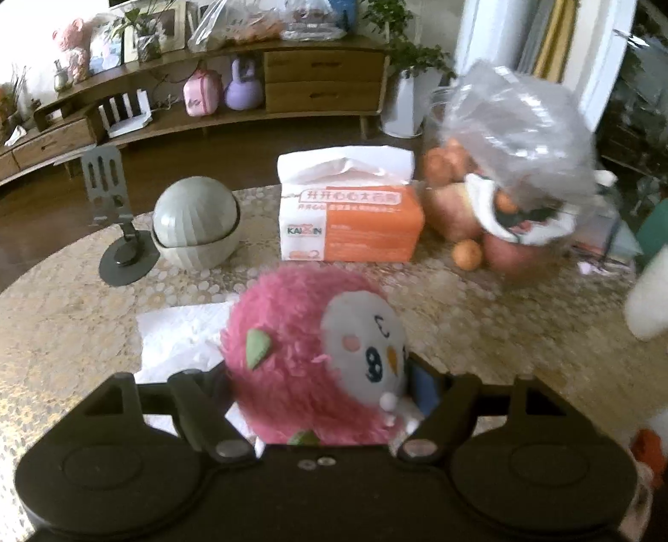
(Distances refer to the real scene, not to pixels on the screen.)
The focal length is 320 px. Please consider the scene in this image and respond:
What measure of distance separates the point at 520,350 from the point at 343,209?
21.6 cm

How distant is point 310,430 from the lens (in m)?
0.100

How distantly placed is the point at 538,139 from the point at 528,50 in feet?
4.576

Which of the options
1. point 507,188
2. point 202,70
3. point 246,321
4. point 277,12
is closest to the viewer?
point 246,321

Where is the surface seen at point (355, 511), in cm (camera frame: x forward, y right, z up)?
(4.2, 0.4, -4.0)

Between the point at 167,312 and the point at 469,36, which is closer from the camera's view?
the point at 167,312

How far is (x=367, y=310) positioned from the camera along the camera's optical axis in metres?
0.122

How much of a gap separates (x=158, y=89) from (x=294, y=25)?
743 mm

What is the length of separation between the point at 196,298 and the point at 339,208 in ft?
0.510

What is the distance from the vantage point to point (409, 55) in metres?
1.106

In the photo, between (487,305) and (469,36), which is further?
(469,36)

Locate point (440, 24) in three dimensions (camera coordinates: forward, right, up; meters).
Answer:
(1.112, 0.509, 1.179)

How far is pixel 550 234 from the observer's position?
25.3 cm

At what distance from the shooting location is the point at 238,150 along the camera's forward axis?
4.207 feet

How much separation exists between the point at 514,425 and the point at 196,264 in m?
0.271

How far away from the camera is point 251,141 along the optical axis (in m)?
1.329

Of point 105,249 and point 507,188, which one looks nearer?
point 507,188

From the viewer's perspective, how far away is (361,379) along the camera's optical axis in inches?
4.15

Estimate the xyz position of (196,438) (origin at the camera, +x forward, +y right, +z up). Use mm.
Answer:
(61, -32, -38)

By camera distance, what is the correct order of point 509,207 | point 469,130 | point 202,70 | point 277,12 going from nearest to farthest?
point 469,130 < point 509,207 < point 277,12 < point 202,70

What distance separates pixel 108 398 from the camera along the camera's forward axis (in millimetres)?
69

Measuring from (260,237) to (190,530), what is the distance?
31.1 centimetres

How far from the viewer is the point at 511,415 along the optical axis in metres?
0.066
